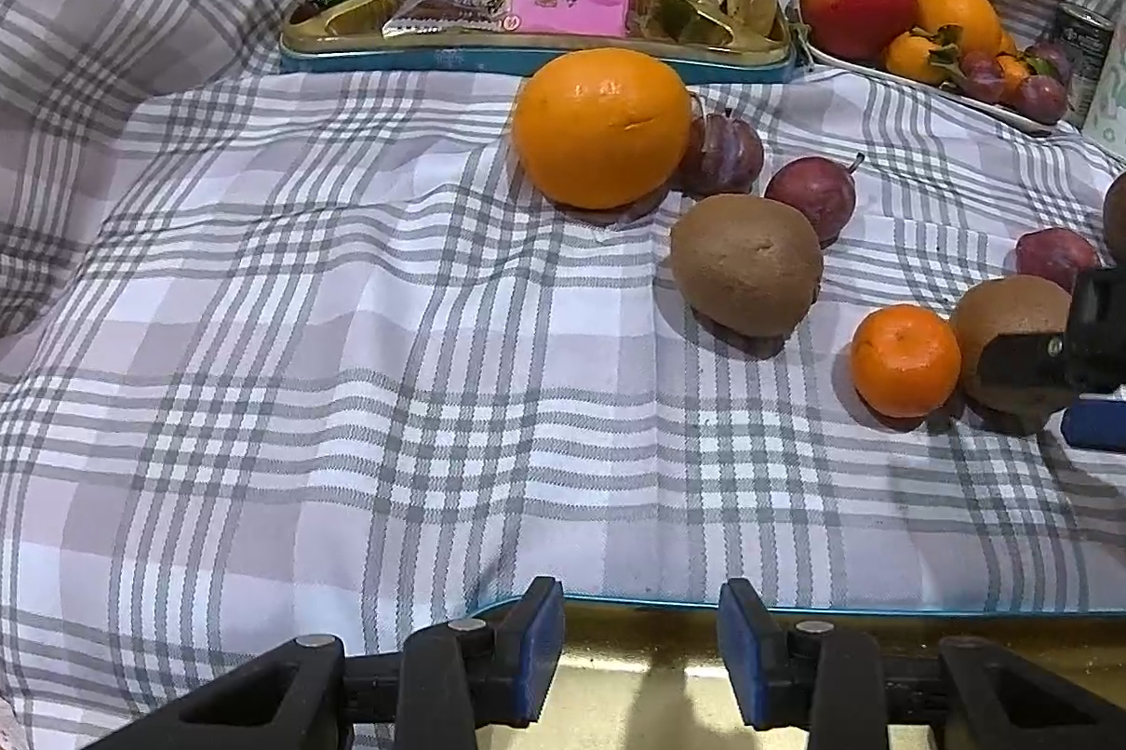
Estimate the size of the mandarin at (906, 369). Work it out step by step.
Physical size ≈ 4.1 cm
Opposite edges: (893, 305), (917, 422)
Apparent size = √((917 - 893)² + (422 - 305)²) = 119 px
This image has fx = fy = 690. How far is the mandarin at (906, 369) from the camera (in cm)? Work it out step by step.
Depth = focal length · physical size / apparent size = 690 · 4.1 / 119 = 23.8 cm
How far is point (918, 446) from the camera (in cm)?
23.5
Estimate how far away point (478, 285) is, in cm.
25.1
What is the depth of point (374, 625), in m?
0.182
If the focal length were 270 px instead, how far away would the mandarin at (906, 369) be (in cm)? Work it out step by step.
Depth = focal length · physical size / apparent size = 270 · 4.1 / 119 = 9.3 cm
